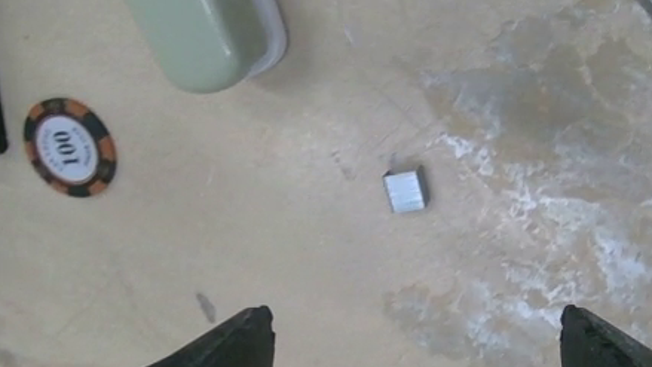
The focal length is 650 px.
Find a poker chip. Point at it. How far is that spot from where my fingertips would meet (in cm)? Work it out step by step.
Where the fingertips would meet: at (410, 358), depth ≈ 14.8 cm
Poker chip: at (72, 153), depth ≈ 25.2 cm
Ahead = object depth - fingertip depth = 25.2 - 14.8 = 10.4 cm
Right of the fingertips ≈ -13.4 cm
Down from the fingertips ≈ -6.1 cm
Total distance = √(ahead² + right² + down²) = √(10.4² + (-13.4)² + (-6.1)²) = 18.0 cm
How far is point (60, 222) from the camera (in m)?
0.270
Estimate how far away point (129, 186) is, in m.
0.255
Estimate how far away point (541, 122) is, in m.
0.210
